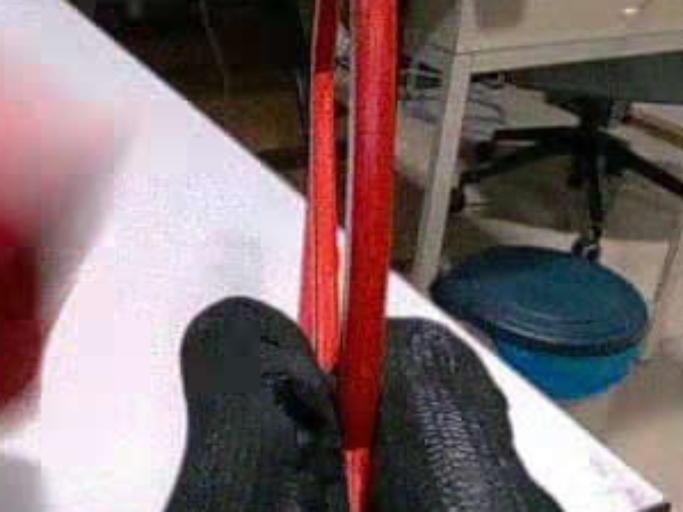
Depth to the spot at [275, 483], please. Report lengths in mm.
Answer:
It's about 66 mm away.
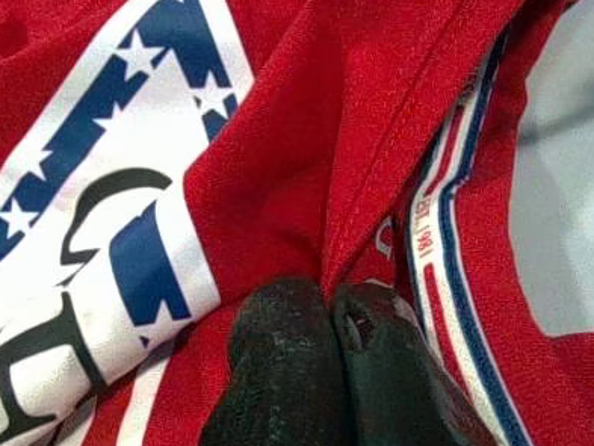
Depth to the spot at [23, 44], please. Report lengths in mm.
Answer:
It's about 207 mm away.
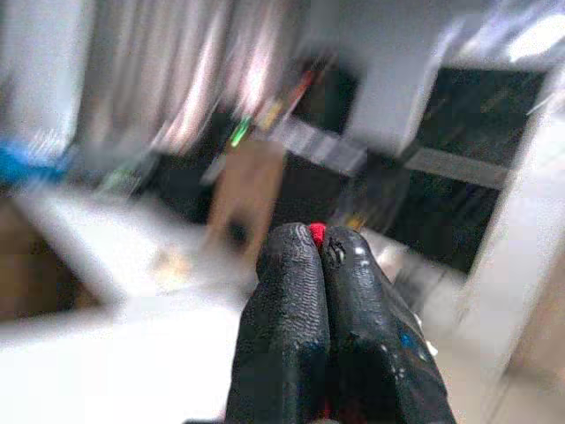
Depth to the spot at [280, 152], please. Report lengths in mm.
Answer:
It's about 884 mm away.
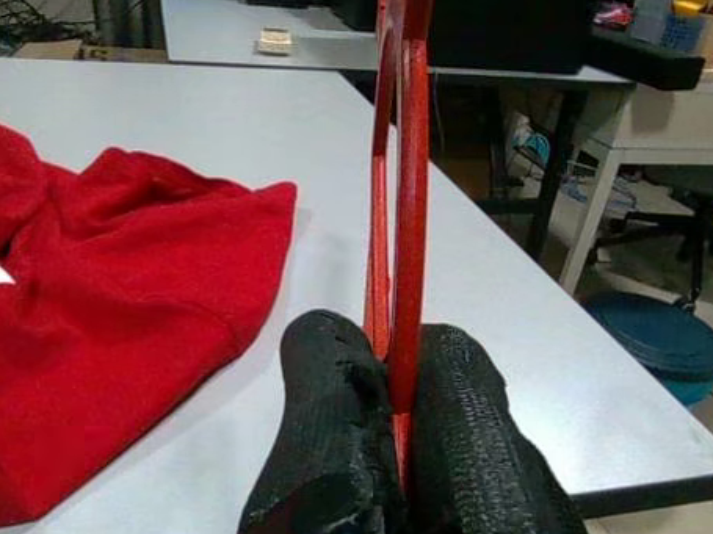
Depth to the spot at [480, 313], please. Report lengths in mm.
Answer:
It's about 360 mm away.
